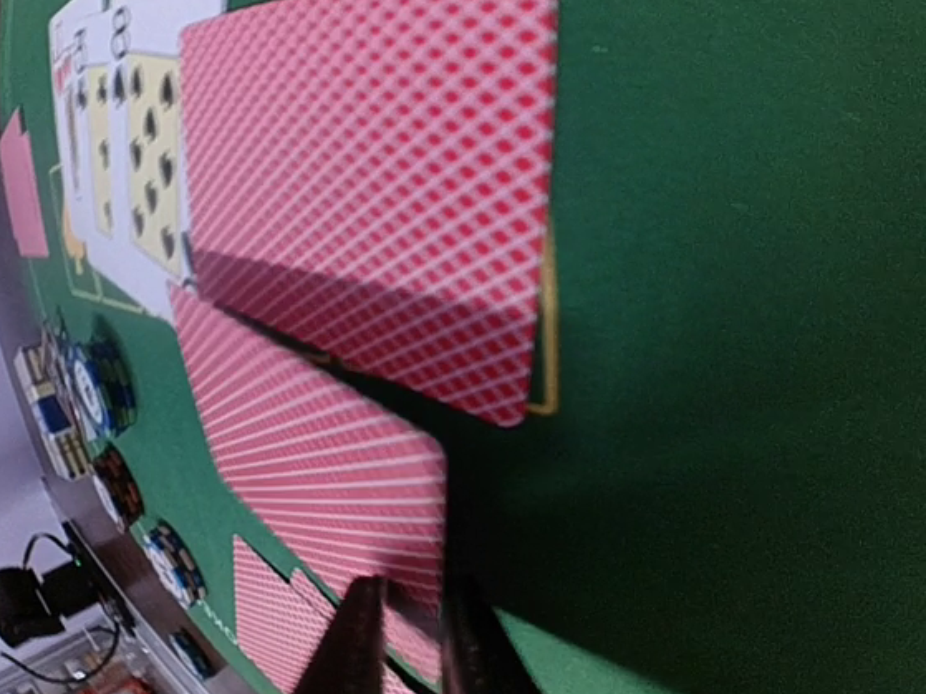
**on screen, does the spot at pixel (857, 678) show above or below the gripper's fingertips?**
below

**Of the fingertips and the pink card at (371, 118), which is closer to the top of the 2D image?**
the pink card at (371, 118)

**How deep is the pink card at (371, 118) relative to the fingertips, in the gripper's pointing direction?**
~2.1 cm

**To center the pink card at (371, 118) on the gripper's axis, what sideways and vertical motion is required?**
left: 0.6 cm; up: 7.9 cm

